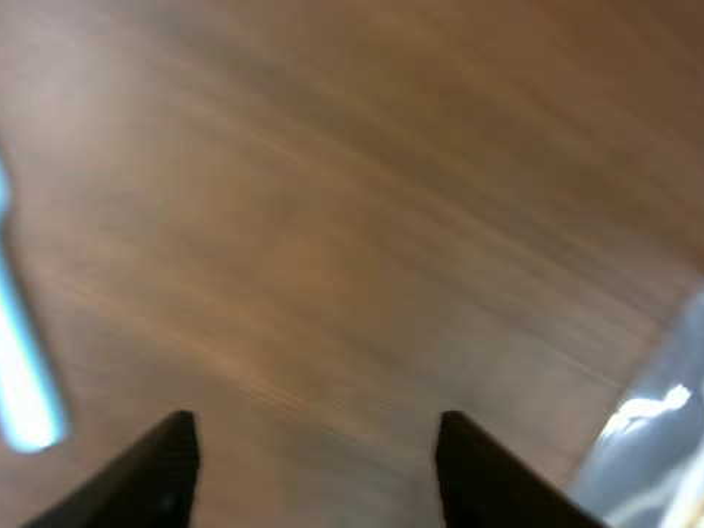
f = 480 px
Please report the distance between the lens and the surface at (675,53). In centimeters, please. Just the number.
27.4
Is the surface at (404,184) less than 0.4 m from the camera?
yes
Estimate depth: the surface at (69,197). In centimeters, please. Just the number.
20.6
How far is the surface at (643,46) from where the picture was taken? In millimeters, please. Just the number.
268
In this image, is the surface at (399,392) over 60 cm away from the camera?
no
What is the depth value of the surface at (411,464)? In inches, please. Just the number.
10.7
